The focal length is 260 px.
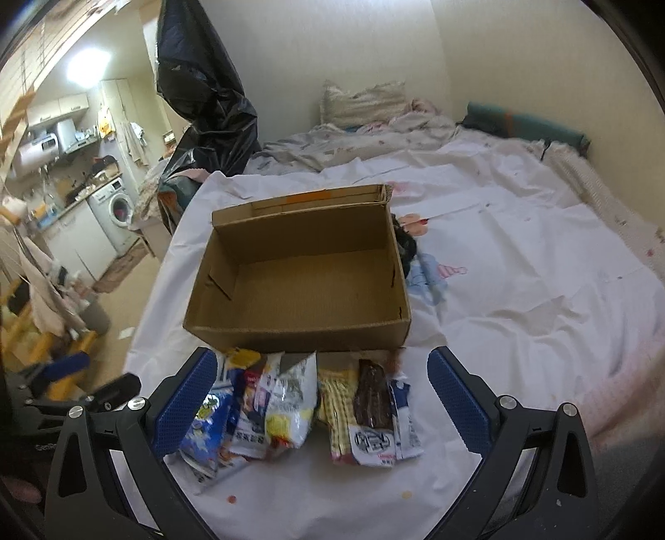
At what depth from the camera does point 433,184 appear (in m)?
0.602

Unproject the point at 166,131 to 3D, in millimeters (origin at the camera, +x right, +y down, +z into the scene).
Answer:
(-2331, -2169, 2862)

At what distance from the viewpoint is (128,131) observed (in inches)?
81.60

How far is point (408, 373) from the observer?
0.928 feet

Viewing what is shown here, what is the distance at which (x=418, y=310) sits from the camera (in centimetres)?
35.8

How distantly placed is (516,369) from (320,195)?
479 millimetres

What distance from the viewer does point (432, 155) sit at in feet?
2.462

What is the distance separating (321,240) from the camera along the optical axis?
0.417 m

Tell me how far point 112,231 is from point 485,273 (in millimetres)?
3116

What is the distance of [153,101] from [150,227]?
330.5 cm

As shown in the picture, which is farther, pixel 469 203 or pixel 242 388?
pixel 469 203

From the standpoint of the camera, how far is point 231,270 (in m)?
0.439

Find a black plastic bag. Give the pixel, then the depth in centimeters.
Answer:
[204,96], 86.3 centimeters

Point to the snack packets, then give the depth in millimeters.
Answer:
(299, 403), 217 millimeters

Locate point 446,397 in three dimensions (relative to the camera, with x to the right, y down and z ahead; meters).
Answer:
(0.049, 0.048, 0.084)

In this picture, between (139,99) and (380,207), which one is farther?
(139,99)

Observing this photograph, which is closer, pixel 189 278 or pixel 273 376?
pixel 273 376

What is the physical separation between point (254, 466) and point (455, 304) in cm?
34.3

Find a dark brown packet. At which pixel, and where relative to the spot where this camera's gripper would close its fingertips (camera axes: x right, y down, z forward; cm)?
(372, 395), offset (5.2, 8.9, 11.7)

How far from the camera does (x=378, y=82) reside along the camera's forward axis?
1.323 meters
